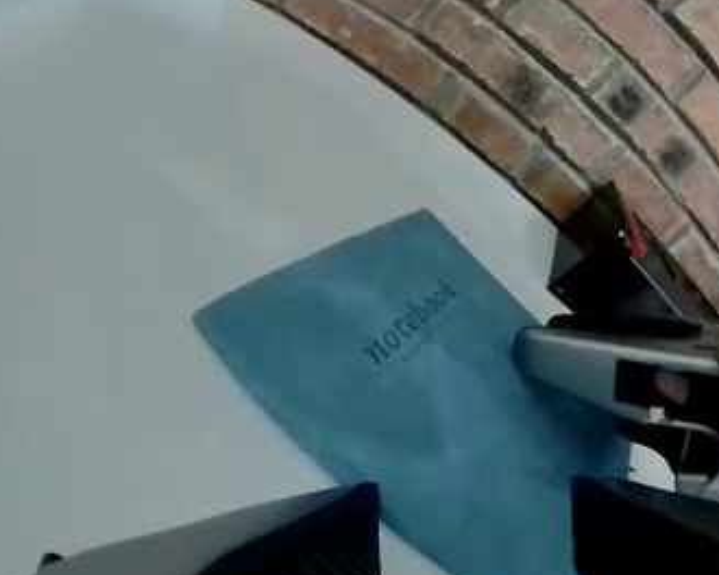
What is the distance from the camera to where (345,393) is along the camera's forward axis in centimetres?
12.7

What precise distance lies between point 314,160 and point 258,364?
14.0cm

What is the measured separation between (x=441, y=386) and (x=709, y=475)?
131 mm

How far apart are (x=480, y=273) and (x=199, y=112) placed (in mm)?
205

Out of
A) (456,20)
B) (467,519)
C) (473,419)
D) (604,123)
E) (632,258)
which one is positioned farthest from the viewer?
(456,20)

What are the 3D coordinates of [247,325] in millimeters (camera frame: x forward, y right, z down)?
(131, -43, 14)

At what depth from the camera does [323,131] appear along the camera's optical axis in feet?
0.784

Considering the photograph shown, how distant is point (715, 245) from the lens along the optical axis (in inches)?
8.95

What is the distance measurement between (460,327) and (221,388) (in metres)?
0.116

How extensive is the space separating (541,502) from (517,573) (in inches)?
1.42

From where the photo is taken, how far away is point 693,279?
258 millimetres

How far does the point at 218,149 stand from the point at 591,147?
0.327m

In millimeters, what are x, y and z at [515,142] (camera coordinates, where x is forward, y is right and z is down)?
(316, 156, -162)

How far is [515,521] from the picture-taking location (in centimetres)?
10.9

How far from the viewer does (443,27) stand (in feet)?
0.970

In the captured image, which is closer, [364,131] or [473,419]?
[473,419]

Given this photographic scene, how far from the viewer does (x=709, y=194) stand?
0.214 m

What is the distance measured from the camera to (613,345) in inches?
4.31

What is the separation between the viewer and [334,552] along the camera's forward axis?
0.063m

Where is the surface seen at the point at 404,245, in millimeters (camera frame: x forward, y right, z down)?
(194, 25, -25)

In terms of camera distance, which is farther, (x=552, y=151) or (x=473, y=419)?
(x=552, y=151)

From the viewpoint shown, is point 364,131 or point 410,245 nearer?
point 410,245

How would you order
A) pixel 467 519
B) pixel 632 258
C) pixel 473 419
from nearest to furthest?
pixel 467 519, pixel 473 419, pixel 632 258
